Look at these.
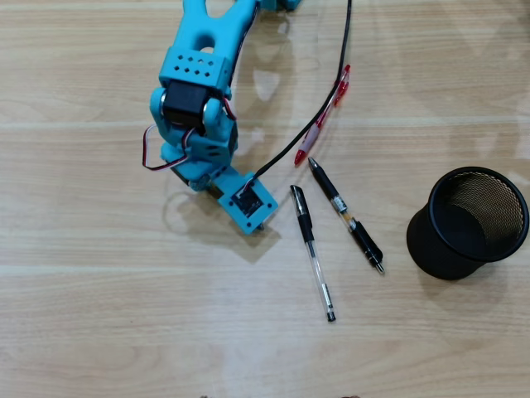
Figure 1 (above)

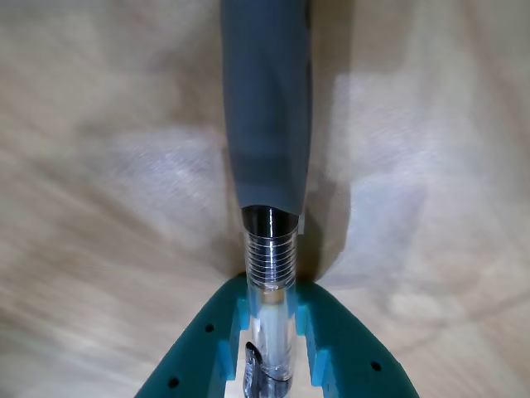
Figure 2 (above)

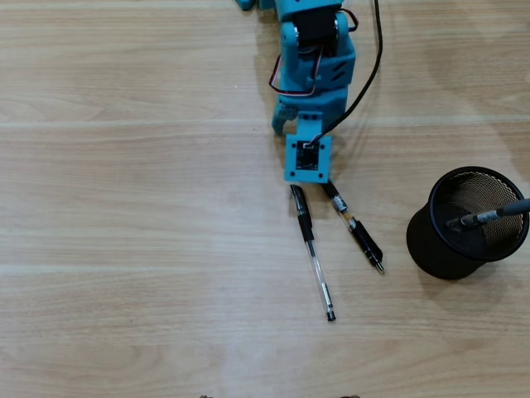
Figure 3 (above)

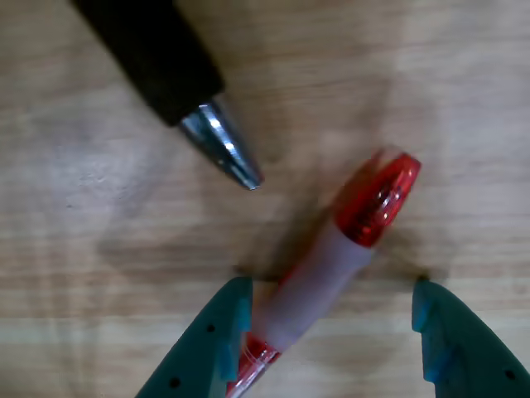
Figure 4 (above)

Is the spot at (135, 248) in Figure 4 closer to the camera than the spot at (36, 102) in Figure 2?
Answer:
no
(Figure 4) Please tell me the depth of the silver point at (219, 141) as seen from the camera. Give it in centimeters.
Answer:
9.9cm
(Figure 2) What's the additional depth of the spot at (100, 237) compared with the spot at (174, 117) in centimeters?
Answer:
2.7cm
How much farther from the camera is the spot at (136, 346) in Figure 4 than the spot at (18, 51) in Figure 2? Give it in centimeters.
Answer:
6.0cm
